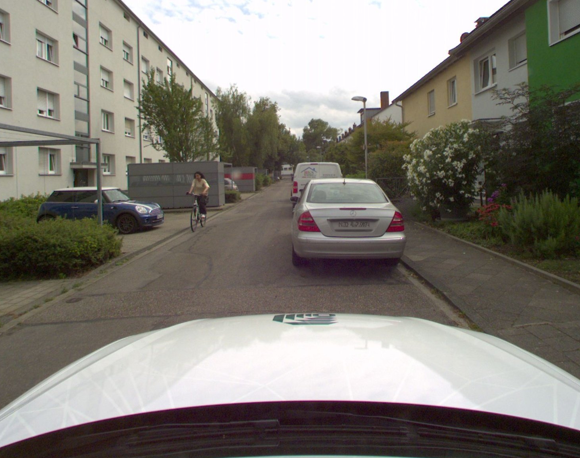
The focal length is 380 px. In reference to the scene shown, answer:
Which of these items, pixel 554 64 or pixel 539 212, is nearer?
pixel 539 212

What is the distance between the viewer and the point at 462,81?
14.7 meters

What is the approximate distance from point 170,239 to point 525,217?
316 inches

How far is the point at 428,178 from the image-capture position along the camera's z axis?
9.15m

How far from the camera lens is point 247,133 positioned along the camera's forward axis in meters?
46.8

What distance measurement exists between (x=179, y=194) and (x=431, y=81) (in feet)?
45.2

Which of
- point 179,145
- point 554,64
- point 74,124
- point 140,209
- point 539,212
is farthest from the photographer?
point 179,145

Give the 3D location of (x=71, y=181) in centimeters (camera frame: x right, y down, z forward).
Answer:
(-1181, -264, 2093)

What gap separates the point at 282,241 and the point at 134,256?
3104mm

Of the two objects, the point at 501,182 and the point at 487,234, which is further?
the point at 501,182

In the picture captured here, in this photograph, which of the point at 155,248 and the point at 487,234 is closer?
the point at 487,234

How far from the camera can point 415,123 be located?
21.2 meters

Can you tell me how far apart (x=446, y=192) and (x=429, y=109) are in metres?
11.5

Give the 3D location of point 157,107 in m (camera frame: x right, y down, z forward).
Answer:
(-8.01, -7.31, 22.63)

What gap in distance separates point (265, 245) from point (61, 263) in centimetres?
370

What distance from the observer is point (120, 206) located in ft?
38.3

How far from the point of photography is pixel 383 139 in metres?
18.0

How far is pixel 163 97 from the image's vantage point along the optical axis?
22.0 m

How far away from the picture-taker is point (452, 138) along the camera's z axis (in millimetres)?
9213

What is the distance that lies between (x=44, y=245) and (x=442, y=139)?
9114mm

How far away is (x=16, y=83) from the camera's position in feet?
53.7

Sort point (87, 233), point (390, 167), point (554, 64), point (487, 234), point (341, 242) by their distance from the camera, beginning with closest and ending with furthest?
point (341, 242) → point (87, 233) → point (487, 234) → point (554, 64) → point (390, 167)

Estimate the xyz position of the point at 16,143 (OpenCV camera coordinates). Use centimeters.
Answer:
(-536, -168, 750)
